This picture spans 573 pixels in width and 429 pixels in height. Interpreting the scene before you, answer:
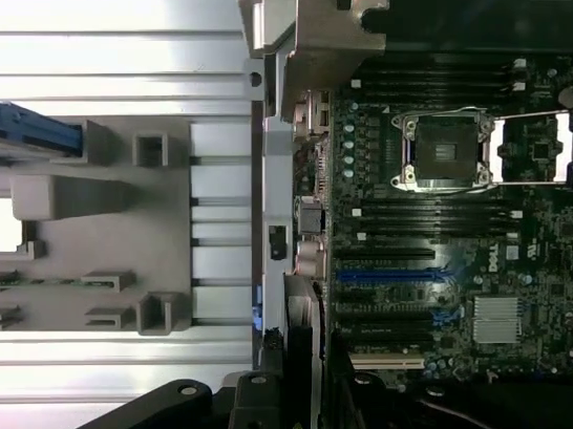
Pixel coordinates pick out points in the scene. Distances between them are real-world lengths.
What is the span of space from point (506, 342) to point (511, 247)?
0.092 metres

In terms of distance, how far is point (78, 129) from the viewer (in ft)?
1.161

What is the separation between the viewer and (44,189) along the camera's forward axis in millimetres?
255

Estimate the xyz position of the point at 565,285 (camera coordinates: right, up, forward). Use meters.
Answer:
(0.269, -0.069, 0.394)

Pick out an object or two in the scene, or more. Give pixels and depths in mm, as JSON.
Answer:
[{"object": "ribbed silver heatsink", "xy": [495, 319], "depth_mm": 388}, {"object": "gpu", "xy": [304, 369], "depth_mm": 129}]

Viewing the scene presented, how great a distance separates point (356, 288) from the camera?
15.38 inches

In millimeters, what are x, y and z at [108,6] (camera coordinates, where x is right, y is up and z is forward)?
(-170, 199, 394)

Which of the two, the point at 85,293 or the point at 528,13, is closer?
the point at 528,13

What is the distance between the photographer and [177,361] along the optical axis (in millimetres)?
410

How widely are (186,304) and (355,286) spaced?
0.542ft

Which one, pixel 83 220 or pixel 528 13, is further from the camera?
pixel 83 220

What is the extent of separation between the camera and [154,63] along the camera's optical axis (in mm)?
397

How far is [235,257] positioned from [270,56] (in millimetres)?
214

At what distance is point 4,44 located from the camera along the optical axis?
1.295 feet

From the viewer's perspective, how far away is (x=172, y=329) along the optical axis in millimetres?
373

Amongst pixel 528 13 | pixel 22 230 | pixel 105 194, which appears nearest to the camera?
pixel 528 13

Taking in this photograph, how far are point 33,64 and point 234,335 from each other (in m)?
0.328

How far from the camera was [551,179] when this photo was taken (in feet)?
1.168
